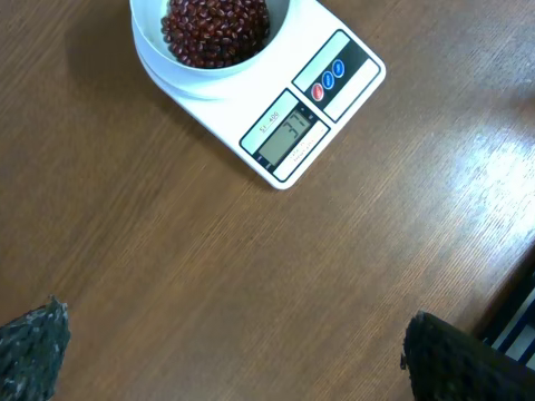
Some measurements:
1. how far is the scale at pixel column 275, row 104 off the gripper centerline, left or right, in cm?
3.0 cm right, more or less.
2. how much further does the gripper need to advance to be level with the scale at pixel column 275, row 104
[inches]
10.3 in from the fingertips.
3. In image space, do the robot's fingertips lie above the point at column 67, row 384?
Yes.
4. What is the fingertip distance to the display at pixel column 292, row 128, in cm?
The fingertips are 25.8 cm from the display at pixel column 292, row 128.
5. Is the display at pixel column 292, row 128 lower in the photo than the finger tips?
No.
